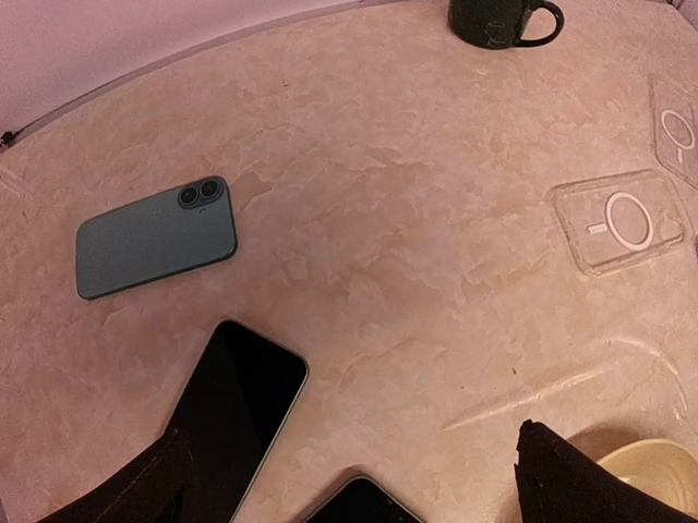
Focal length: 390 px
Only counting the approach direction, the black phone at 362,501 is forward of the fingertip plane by 61 millimeters.
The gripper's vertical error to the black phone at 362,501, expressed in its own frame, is 142 millimeters down.
